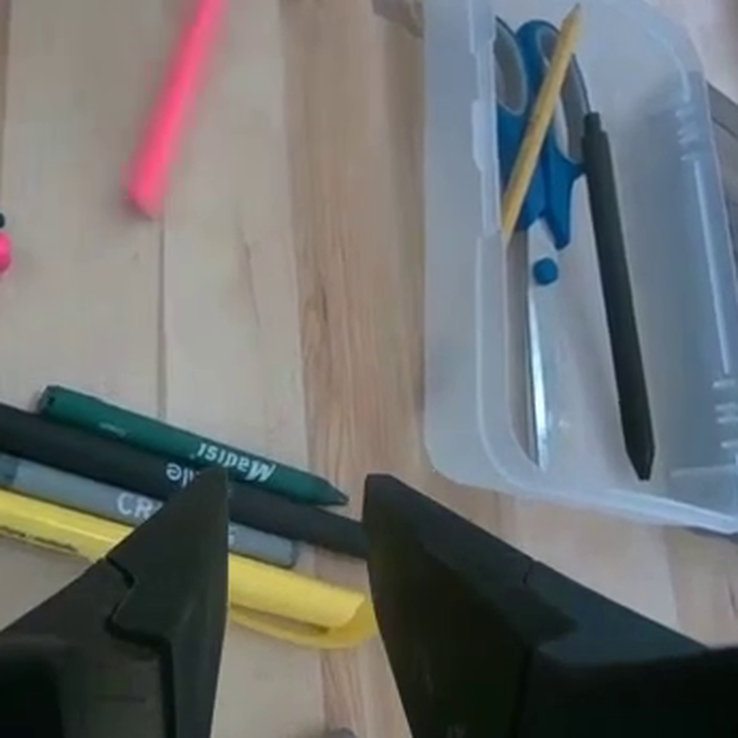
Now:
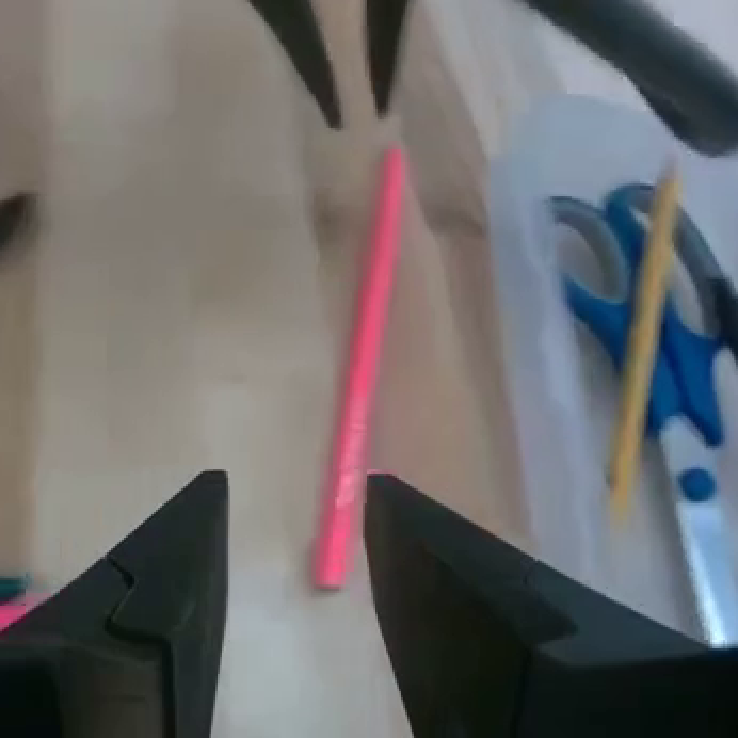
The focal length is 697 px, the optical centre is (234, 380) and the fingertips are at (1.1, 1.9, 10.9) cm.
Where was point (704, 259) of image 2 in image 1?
[581, 100]
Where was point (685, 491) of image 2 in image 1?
[535, 276]
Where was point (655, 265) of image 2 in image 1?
[551, 89]
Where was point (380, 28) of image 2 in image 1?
out of view
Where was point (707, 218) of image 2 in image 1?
[587, 69]
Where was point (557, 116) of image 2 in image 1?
out of view
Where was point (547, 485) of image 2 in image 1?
[450, 238]
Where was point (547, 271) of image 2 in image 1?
[482, 60]
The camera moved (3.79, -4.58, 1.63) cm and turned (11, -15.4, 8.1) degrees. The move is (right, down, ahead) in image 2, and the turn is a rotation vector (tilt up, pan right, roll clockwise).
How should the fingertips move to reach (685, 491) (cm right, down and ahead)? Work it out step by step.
In image 1: (535, 276)
Lens distortion: small
Corrected for the turn = (535, 276) rotated by (-11, 15.4, -8.1) degrees = (773, 343)
Disparity in y = 343 - 491 = -148 px
Pixels from centre = 343 - 380 = -37 px
Depth = (focal length * move down - pixels from centre * move ahead) / disparity = (697 * (-4.58) - (-37) * 1.63) / (-148) = (-3192.26 - (-60.31)) / (-148) = -3131.95 / (-148) = 21.2 cm
Right of the camera ~ 13.9 cm
Down from the camera ~ 3.4 cm
From the fingertips = (right, down, depth) - fingertips = (13.9, 3.4, 21.2) - (1.1, 1.9, 10.9) = (12.8, 1.5, 10.3) cm
Would closing now pinch that exact spot? no
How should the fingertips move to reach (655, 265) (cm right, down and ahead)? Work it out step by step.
In image 1: (551, 89)
Lens distortion: small
Corrected for the turn = (551, 89) rotated by (-11, 15.4, -8.1) degrees = (737, 144)
Disparity in y = 144 - 265 = -121 px
Pixels from centre = 144 - 380 = -236 px
Depth = (focal length * move down - pixels from centre * move ahead) / disparity = (697 * (-4.58) - (-236) * 1.63) / (-121) = (-3192.26 - (-384.68)) / (-121) = -2807.58 / (-121) = 23.2 cm
Right of the camera ~ 14.2 cm
Down from the camera ~ -3.9 cm
From the fingertips = (right, down, depth) - fingertips = (14.2, -3.9, 23.2) - (1.1, 1.9, 10.9) = (13.1, -5.8, 12.3) cm
Would closing now pinch that exact spot? no
